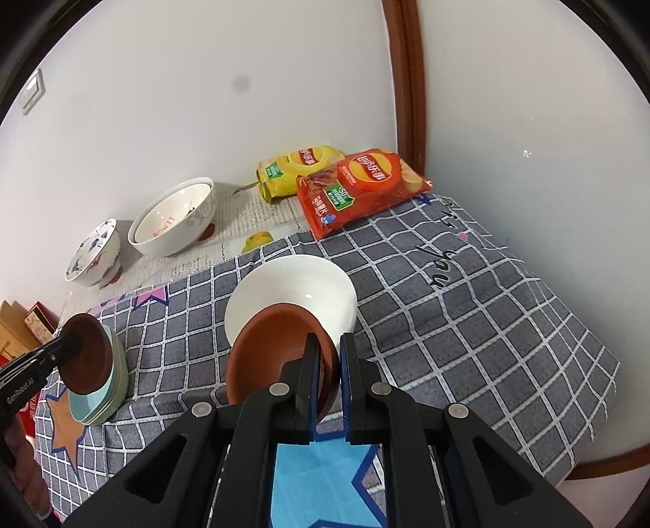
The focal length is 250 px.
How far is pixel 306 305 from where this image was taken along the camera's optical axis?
0.840ft

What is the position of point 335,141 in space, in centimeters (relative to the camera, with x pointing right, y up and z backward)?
(1.3, 30.8, -50.8)

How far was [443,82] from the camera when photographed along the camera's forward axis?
0.344 m

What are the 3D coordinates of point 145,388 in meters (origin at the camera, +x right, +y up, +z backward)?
(-0.230, -0.138, -0.225)

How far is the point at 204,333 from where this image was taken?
275 mm

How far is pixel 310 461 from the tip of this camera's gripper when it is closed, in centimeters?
13.3

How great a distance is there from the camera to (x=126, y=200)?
1.341 ft

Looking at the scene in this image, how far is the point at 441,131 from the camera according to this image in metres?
0.433

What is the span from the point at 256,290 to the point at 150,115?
440 millimetres

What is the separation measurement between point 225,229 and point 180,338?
0.209 m

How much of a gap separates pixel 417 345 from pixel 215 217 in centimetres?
41.8

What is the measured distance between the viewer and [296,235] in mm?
349

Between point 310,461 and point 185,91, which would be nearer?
point 310,461

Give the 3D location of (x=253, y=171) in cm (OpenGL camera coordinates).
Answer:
(-16.7, 23.0, -49.5)

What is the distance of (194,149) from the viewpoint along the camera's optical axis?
1.352ft

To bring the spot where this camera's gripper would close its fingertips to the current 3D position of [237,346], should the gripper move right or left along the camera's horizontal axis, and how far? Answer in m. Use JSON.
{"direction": "left", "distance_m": 0.053}

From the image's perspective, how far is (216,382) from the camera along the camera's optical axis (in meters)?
0.232

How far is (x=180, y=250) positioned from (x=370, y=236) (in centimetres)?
32.5

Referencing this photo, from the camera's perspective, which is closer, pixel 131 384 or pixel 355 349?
pixel 355 349

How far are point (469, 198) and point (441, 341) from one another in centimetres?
37.0

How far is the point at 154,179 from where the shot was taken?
0.413 m

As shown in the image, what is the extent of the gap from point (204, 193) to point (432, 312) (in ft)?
1.467

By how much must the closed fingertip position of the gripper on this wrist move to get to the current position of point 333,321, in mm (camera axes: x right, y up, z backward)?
(2, -4, -96)

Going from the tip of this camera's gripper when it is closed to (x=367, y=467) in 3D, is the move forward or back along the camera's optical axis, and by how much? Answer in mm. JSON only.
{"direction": "forward", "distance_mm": 34}

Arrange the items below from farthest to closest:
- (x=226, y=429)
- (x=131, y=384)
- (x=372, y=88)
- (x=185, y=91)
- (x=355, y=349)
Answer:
(x=372, y=88) > (x=185, y=91) > (x=131, y=384) > (x=355, y=349) > (x=226, y=429)

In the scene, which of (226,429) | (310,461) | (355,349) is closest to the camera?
(226,429)
